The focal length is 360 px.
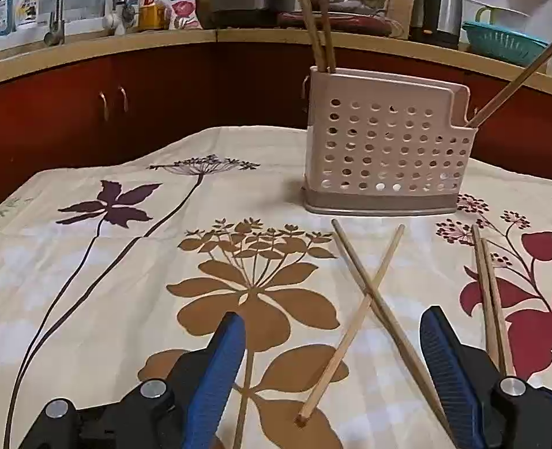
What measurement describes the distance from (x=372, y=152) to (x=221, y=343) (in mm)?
286

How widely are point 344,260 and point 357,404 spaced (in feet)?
0.47

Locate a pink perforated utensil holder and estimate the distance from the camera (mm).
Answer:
(386, 148), 339 mm

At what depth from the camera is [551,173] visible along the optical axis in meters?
0.64

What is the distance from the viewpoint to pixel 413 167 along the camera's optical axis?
0.35 metres

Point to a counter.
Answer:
(98, 49)

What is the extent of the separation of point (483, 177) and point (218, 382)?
54.9cm

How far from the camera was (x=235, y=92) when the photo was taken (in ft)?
3.38

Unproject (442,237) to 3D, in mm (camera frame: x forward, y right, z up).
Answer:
(339, 173, -13)

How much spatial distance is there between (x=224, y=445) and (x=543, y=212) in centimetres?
48.7

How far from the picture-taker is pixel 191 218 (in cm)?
36.1

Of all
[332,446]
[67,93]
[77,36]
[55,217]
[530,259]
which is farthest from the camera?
[77,36]

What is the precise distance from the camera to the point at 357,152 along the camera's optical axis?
0.34 metres

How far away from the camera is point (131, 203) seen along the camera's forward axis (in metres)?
0.39

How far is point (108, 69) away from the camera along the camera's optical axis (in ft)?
2.32

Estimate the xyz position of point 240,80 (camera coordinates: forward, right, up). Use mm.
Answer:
(1001, -116, 430)

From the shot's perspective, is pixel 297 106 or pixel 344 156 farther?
pixel 297 106

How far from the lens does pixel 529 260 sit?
11.83 inches

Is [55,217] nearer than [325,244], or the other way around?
[325,244]
